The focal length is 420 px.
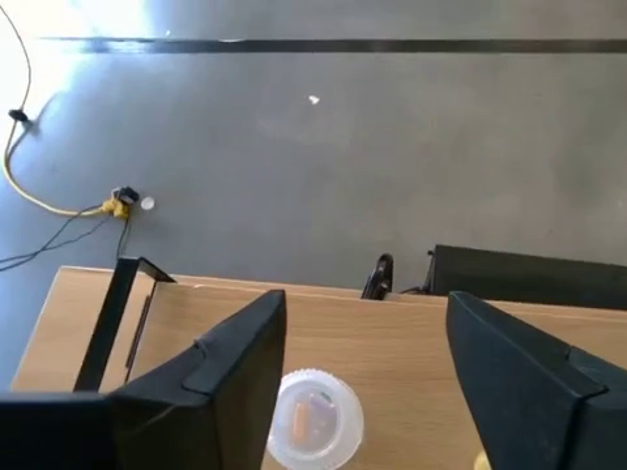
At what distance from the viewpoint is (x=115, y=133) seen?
1.661 metres

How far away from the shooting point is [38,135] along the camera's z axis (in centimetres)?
171.6

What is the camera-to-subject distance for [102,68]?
6.079ft

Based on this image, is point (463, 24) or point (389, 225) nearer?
point (389, 225)

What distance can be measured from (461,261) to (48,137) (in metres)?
1.682

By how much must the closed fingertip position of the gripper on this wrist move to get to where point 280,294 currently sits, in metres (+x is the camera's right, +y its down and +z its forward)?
(-0.024, -0.006, -0.008)

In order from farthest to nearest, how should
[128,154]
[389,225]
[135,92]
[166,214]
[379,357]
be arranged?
1. [135,92]
2. [128,154]
3. [166,214]
4. [389,225]
5. [379,357]

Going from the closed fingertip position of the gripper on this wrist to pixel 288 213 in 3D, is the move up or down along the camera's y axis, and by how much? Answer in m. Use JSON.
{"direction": "up", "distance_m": 0.089}

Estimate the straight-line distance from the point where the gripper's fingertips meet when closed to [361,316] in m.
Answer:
0.099

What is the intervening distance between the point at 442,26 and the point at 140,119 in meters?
1.240

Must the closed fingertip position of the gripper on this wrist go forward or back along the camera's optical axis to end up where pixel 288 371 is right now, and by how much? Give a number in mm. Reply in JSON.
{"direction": "forward", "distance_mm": 94}

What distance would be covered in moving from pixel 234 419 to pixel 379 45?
1787 mm

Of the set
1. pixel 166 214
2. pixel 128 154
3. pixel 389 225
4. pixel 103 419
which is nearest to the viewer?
pixel 103 419

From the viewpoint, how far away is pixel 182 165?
1.537m

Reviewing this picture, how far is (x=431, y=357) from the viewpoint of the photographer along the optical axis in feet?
0.635

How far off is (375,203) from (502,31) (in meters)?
0.904

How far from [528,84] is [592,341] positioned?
1532 millimetres

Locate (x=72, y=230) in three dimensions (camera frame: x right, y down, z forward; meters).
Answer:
(-0.816, -0.015, 1.473)

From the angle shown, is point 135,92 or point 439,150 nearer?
point 439,150

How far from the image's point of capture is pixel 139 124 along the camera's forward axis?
5.461ft

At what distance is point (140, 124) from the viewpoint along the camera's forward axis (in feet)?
5.458

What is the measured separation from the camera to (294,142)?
1502 mm

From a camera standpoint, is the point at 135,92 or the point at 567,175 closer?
the point at 567,175

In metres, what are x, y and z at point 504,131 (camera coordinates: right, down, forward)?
(0.638, -0.346, 1.377)

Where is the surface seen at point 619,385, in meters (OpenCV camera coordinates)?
(0.046, 0.023, 0.061)

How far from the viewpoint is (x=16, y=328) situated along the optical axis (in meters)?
1.330

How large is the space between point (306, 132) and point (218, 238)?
48.8cm
